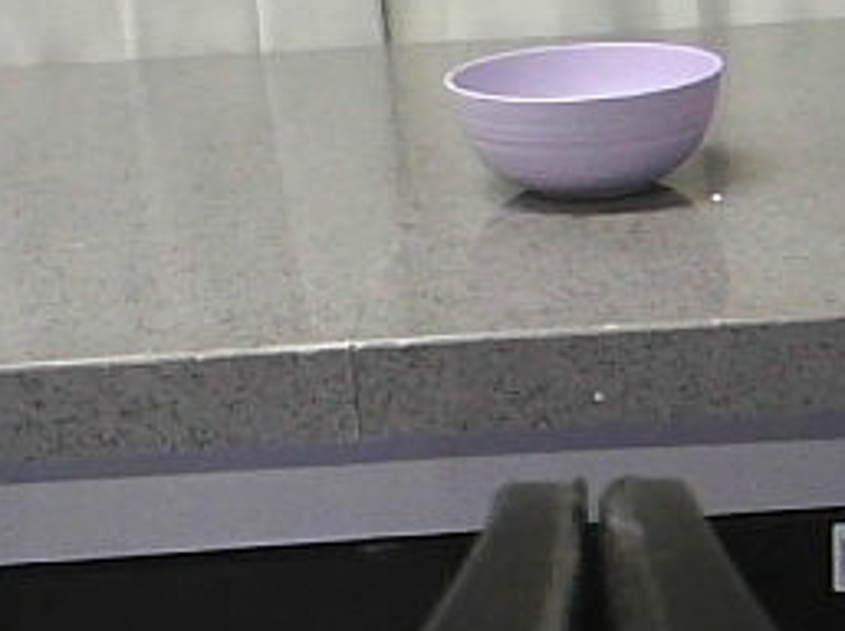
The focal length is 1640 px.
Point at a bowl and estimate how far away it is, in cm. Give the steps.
Location: (567, 116)
Opposite edges: (461, 119), (708, 119)
Size in pixels = 708 - 461 = 247 px
Physical size ≈ 11.3 cm
Distance from the camera = focal length × physical size / size in pixels = 1640 × 11.3 / 247 = 75.0 cm
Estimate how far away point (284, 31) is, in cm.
122.2
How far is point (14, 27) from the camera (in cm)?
122.6
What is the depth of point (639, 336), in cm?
60.5
